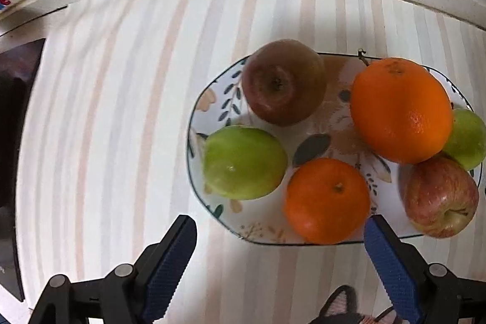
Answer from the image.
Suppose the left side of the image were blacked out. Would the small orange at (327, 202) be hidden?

no

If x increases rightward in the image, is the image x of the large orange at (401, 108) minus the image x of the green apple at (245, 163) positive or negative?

positive

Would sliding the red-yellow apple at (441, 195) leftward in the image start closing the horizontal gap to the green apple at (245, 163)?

yes

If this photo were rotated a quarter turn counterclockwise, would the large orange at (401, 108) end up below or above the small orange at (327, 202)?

above

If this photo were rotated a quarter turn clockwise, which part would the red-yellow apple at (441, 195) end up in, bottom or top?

bottom

